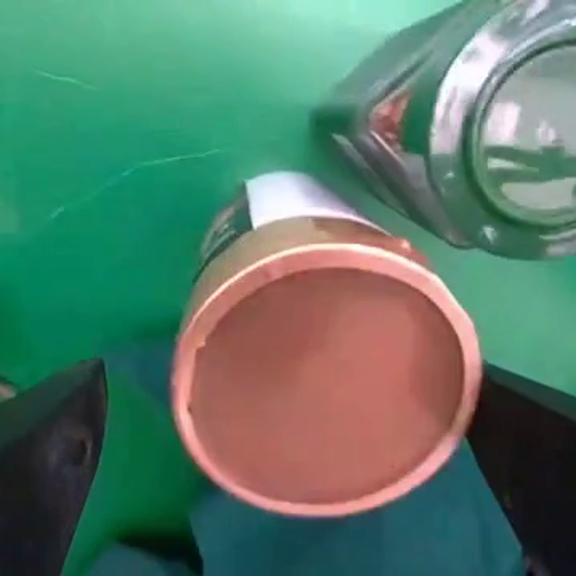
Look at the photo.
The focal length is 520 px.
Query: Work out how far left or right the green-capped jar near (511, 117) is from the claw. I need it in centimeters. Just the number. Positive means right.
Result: 3.4
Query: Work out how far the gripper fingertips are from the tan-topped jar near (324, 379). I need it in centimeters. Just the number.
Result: 0.9
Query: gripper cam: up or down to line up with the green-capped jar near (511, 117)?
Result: up
